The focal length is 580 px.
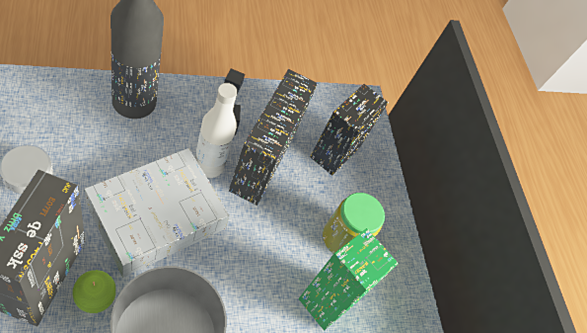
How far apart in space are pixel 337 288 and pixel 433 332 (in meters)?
0.266

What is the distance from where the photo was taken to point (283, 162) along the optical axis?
116.3 cm

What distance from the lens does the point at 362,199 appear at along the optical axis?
1025mm

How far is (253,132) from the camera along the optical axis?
0.980m

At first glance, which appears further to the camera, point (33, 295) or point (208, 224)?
point (208, 224)

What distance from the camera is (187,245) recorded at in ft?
3.329

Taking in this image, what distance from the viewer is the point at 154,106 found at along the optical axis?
1139mm

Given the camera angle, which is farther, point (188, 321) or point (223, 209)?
point (223, 209)

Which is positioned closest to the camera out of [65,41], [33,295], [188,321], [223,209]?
[33,295]

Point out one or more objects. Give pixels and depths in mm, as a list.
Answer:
- box [34, 248]: 750 mm
- bottle [217, 132]: 982 mm
- pot [167, 326]: 938 mm

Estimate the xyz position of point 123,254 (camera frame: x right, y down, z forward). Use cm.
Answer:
(-27.3, 14.1, 92.6)

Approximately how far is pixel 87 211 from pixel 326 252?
43.6 cm

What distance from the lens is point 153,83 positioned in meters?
1.065

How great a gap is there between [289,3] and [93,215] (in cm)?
154.2

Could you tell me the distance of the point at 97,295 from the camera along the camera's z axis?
0.881 metres

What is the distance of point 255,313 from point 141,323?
7.43 inches

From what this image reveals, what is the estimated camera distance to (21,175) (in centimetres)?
97.2

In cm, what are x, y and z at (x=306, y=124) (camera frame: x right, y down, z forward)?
(2.7, -9.0, 122.8)
